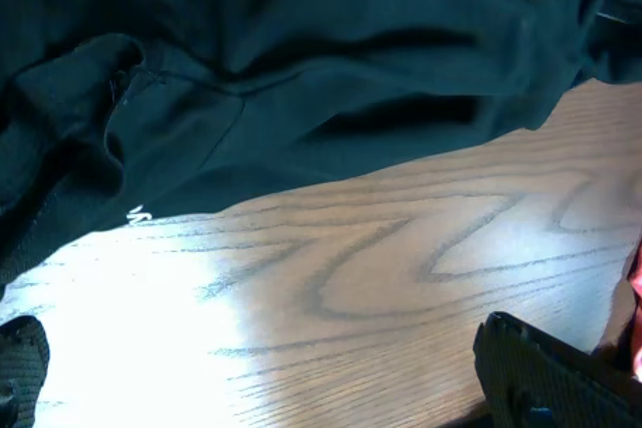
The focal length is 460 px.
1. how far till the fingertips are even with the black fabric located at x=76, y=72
12.6 cm
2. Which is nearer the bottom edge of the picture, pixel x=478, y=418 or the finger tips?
pixel x=478, y=418
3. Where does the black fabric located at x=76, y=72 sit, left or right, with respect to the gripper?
left
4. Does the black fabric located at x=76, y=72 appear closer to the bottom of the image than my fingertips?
no
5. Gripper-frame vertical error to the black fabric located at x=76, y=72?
up by 2.6 cm
